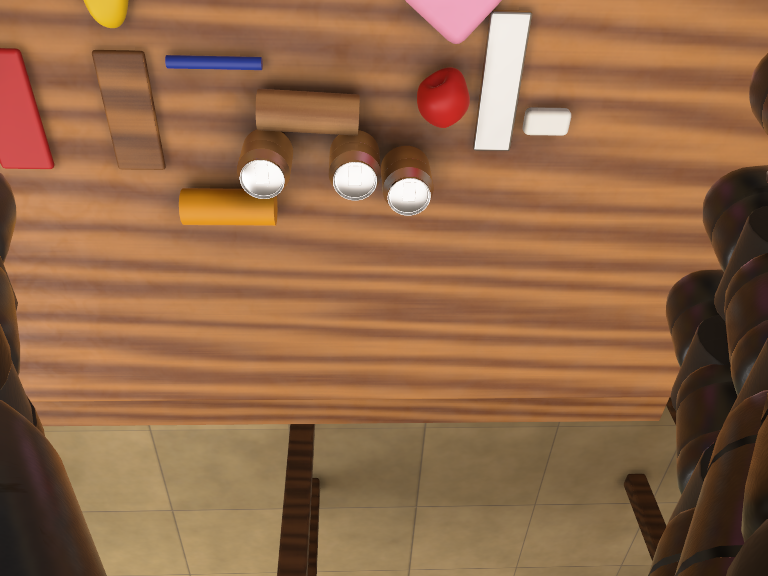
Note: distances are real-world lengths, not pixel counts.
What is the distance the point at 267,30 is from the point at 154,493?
209.6cm

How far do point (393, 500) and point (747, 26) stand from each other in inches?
82.56

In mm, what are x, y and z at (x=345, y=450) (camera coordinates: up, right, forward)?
(-555, -132, 2302)

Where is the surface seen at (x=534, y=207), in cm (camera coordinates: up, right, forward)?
(10.2, 19.1, 85.5)

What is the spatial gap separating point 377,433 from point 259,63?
1705 mm

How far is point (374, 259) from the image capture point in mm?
895

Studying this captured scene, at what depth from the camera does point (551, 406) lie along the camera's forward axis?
1.483 m

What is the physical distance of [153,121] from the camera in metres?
0.755

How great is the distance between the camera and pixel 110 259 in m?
0.878

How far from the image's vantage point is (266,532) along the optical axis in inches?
101.93

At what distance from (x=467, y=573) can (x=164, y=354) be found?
226.1 centimetres

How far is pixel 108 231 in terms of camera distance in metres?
0.851

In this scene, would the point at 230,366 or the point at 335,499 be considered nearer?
the point at 230,366

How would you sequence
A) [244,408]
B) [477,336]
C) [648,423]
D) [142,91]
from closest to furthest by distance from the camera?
[142,91] → [477,336] → [244,408] → [648,423]

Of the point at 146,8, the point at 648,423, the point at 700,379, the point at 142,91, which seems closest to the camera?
the point at 700,379

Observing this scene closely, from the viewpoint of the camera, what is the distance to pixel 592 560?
2.816m

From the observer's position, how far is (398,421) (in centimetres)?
149.3

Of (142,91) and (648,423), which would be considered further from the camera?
(648,423)

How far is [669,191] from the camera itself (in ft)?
2.785

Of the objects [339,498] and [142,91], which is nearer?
[142,91]

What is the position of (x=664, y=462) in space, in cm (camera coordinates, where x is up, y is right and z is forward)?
(-62.6, 100.7, 241.7)

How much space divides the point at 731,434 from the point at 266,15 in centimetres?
69.3

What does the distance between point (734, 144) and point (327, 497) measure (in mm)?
2003
